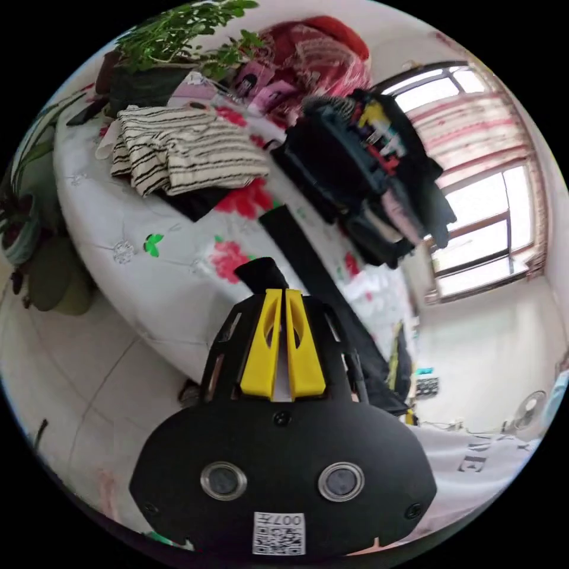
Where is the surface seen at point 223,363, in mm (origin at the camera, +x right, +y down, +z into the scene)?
(-29, 34, 68)

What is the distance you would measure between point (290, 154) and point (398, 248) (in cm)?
49.5

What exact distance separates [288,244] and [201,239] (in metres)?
0.179

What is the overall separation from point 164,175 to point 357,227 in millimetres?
585

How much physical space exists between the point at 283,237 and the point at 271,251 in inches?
1.90

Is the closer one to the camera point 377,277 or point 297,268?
point 297,268

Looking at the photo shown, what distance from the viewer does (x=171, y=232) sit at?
0.599ft

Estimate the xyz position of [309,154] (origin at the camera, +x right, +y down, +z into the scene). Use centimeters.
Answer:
(6.0, -35.2, 35.2)

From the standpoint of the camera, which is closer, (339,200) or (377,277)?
(339,200)

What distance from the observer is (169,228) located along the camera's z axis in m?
0.181

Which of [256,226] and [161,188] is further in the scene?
[256,226]

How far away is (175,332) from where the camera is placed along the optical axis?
0.167m

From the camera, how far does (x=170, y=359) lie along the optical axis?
15.8 cm

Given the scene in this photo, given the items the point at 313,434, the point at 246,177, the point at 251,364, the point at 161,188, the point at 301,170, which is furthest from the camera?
the point at 301,170

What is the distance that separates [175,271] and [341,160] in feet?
1.469

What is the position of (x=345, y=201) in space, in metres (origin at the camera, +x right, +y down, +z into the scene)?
(0.178, -0.264, 0.447)

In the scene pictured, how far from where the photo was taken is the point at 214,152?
0.582ft

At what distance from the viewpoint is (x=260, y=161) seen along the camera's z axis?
24.0cm

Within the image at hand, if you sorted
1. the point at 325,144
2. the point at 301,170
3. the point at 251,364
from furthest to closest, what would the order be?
the point at 301,170 → the point at 325,144 → the point at 251,364

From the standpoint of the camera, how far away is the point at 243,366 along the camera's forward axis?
68 millimetres

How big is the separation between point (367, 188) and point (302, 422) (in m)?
0.540

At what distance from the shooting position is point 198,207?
203 mm

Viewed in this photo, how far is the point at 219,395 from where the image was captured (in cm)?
5.6
